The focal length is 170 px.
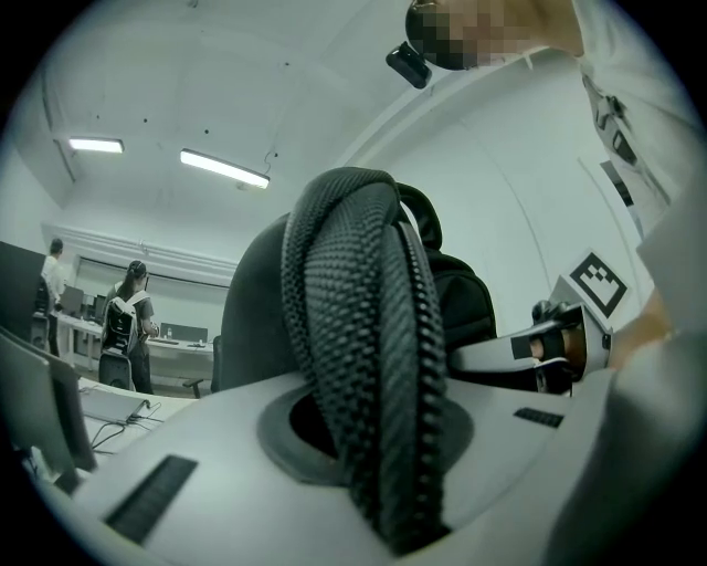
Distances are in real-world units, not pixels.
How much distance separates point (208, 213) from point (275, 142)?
157.3 centimetres

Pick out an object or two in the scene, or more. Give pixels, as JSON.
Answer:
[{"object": "thick woven strap", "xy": [359, 364]}]

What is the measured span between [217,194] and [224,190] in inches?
5.98

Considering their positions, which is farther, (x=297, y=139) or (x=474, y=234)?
(x=297, y=139)

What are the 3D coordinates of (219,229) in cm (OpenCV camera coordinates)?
(-220.5, -83.8, 217.7)

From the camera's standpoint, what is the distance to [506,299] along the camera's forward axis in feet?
2.356

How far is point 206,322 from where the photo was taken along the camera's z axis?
2.206 m

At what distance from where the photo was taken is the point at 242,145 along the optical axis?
1.595 metres

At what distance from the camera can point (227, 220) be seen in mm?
2276

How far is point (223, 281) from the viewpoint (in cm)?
245.5

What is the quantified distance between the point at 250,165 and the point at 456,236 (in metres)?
2.714

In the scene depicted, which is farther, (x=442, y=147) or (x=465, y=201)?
(x=442, y=147)

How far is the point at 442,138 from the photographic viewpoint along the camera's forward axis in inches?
44.25

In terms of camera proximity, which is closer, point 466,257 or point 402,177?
point 466,257

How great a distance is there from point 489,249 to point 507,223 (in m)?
0.190

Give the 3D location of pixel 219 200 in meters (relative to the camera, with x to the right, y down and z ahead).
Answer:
(-2.180, -1.287, 2.057)

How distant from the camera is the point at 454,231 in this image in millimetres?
1010

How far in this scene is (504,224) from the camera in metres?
0.761
